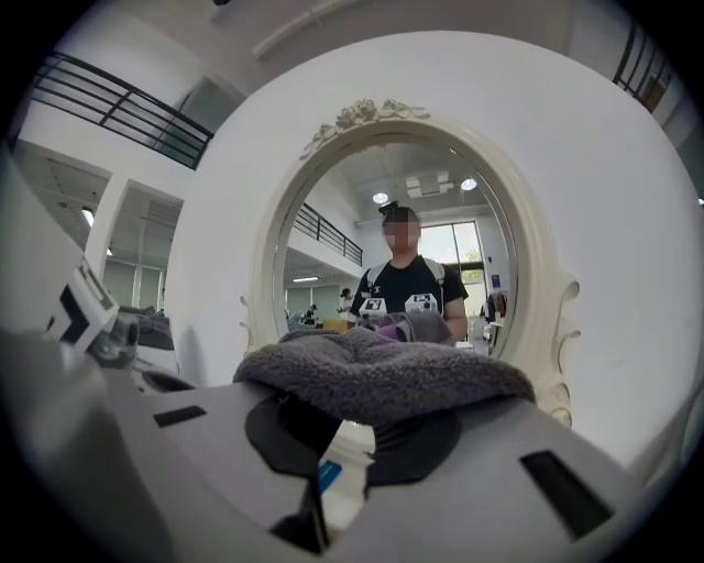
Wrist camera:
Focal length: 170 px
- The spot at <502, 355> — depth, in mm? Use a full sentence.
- In this image, the depth of the spot at <502, 355> is roughly 162 millimeters.
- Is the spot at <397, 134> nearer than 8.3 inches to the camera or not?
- no
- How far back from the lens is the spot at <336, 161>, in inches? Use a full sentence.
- The estimated depth of the spot at <336, 161> from the camera is 14.6 inches.
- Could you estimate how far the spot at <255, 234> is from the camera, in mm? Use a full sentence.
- Measured from the camera, the spot at <255, 234> is 377 millimeters away.
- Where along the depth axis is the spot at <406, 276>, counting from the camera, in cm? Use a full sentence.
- In this image, the depth of the spot at <406, 276> is roughly 75.0 centimeters.
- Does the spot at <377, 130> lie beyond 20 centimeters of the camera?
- yes
